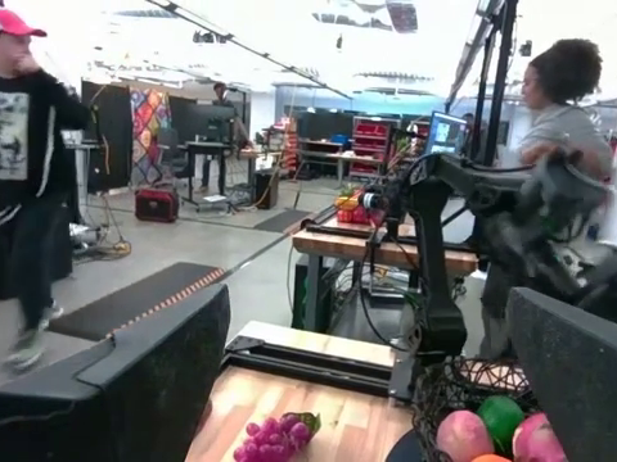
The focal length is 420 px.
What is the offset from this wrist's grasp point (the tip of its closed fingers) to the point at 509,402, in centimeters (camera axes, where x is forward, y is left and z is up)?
(44.5, -26.1, -21.8)

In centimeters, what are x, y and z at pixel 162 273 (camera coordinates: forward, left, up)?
(370.0, 125.7, -37.4)

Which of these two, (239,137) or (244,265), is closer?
(244,265)

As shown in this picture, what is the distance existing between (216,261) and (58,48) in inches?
131.96

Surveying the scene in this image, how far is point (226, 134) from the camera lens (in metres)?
5.742

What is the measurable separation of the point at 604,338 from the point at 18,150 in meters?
2.878

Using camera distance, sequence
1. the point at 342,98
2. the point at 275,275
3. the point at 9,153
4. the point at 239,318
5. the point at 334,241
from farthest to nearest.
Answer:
the point at 342,98, the point at 275,275, the point at 239,318, the point at 9,153, the point at 334,241

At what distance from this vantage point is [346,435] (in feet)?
2.038

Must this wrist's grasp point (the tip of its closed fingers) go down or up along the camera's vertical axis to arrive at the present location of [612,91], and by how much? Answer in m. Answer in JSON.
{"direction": "up", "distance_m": 1.480}

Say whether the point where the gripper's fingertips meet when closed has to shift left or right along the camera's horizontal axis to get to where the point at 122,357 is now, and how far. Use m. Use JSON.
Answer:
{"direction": "left", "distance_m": 0.048}

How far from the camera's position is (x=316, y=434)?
622 mm

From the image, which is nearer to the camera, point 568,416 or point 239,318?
point 568,416

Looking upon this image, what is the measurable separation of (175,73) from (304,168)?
2120 millimetres

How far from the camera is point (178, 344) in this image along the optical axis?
0.079m

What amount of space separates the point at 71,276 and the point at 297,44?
3.822 metres

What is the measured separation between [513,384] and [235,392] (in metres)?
0.461

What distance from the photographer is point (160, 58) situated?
5682 mm

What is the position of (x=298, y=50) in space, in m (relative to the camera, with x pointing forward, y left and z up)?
(5.435, 0.118, 2.348)

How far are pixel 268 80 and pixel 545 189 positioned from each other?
18.188 ft

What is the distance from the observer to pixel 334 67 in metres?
5.406

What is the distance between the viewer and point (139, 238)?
4711 millimetres

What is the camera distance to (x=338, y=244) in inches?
69.69

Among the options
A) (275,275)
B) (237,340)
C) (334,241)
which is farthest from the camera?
(275,275)

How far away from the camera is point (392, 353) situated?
0.833 meters

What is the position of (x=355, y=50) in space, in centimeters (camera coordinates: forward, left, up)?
(530.7, -60.7, 231.6)

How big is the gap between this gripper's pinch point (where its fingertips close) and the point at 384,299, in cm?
278.9

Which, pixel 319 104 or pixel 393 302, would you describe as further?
pixel 319 104
